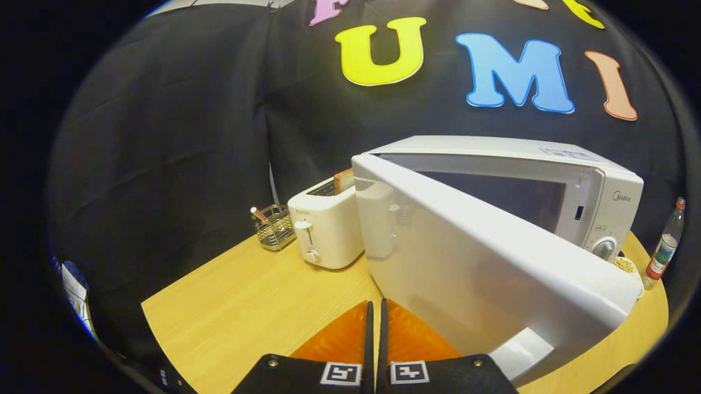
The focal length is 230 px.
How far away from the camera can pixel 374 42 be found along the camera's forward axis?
58.2 centimetres

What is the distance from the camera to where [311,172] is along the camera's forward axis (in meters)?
0.875

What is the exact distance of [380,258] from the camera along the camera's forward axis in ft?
0.958

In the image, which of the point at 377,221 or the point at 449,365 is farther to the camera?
the point at 377,221

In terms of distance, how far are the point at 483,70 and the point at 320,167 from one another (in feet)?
2.206

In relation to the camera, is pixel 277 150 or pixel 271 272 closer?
pixel 271 272

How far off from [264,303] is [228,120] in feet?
2.577

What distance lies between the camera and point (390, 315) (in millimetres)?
113

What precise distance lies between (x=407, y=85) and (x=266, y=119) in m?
0.607

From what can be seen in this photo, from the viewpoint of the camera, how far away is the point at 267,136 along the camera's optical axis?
3.052 ft

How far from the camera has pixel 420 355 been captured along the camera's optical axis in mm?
72

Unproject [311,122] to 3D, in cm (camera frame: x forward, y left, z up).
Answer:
(79.5, 14.9, 31.3)

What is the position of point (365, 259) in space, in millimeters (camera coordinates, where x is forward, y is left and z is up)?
(453, -28, -147)

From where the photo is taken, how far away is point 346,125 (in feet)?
2.410

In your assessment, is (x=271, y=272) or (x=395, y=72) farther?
(x=395, y=72)

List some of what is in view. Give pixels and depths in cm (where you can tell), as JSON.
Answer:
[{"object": "wooden table", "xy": [240, 308], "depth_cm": 35.3}, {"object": "bottle", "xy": [666, 243]}, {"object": "white microwave", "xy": [596, 190]}, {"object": "wire basket", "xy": [273, 226]}, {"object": "white toaster", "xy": [325, 227], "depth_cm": 39.1}]

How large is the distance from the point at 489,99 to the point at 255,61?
0.949 m

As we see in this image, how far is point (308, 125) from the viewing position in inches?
31.72
